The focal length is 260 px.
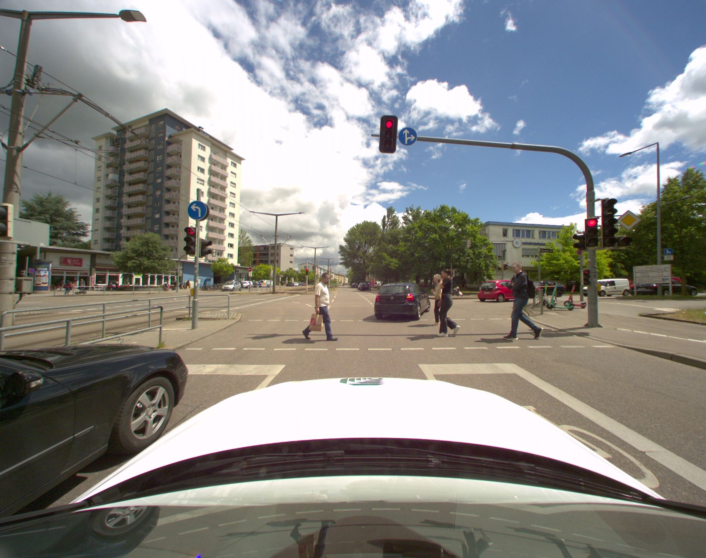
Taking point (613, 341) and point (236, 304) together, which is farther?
point (236, 304)

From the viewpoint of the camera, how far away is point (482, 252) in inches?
1327

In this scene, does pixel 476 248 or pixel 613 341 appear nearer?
pixel 613 341

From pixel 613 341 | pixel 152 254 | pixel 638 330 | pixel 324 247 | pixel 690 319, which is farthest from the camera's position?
pixel 324 247

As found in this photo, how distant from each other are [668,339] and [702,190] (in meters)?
19.1

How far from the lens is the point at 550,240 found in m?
41.7

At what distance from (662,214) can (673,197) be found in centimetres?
112

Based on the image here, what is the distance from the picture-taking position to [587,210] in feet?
25.5

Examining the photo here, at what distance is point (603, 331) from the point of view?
6.93 m

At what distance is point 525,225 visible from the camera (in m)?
41.0

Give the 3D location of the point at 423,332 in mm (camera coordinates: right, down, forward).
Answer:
(1879, 1550, 7562)

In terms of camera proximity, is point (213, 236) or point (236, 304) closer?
point (236, 304)

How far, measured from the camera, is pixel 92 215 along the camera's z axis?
229 ft

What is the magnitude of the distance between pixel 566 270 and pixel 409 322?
40649 millimetres

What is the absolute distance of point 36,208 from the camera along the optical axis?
168 feet

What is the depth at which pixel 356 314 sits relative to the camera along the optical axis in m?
11.7

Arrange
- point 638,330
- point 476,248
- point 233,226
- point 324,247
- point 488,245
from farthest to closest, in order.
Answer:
1. point 233,226
2. point 324,247
3. point 488,245
4. point 476,248
5. point 638,330

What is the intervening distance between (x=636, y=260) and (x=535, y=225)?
51.6 ft

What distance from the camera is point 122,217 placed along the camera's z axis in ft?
216

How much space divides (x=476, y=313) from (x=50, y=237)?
520 inches

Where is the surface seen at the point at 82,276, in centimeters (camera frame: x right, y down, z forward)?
(-4376, -16, 4195)

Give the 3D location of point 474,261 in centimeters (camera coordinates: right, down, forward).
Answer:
(1488, -203, 3362)

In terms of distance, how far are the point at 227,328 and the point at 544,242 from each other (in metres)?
47.7
